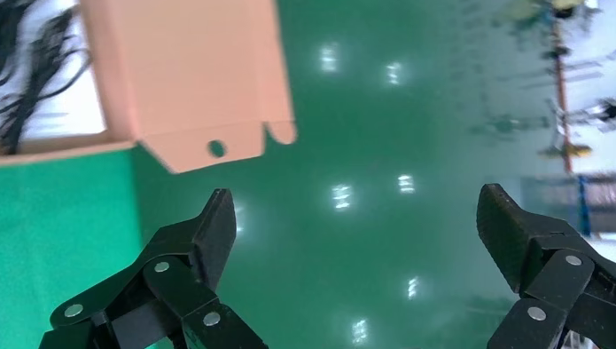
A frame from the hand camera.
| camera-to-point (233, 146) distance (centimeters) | 49.8 |
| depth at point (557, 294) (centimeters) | 8.4 |
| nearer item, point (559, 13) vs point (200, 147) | point (200, 147) |
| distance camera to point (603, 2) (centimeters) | 333.4 |
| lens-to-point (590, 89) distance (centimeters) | 348.4 |
